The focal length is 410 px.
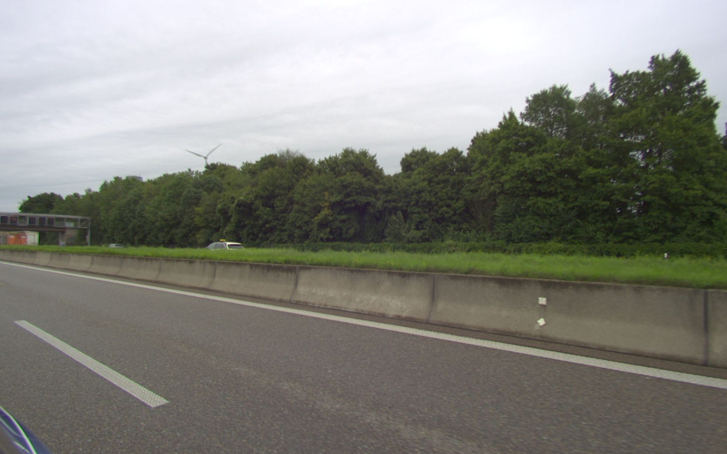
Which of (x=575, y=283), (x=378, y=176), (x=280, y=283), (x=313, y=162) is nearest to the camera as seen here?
(x=575, y=283)

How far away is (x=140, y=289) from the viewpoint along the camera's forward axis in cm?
1192

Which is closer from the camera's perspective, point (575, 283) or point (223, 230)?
point (575, 283)

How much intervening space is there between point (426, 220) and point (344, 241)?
40.6 ft

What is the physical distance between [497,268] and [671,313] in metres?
2.29

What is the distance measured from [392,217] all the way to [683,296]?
44.5 m

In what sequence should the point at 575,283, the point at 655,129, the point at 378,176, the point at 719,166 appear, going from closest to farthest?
the point at 575,283
the point at 719,166
the point at 655,129
the point at 378,176

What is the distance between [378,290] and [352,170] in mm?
48655

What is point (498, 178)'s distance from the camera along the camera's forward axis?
40.1 m

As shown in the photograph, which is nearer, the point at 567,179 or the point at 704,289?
the point at 704,289

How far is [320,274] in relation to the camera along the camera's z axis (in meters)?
8.70

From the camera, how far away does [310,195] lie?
53105mm

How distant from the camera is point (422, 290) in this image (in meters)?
7.04

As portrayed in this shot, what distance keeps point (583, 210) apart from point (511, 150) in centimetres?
797

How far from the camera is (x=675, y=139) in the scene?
96.7ft

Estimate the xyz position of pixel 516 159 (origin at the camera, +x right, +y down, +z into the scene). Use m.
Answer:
(13.39, -5.79, 36.58)

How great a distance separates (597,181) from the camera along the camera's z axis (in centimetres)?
3275

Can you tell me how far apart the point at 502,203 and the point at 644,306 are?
1316 inches

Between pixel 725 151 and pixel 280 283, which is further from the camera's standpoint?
pixel 725 151

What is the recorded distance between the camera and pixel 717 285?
190 inches

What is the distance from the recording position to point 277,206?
188 feet

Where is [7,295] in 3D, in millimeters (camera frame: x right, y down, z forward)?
(-10022, 1868, 11225)

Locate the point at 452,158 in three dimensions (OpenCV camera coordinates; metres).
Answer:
(9.57, -7.23, 44.93)
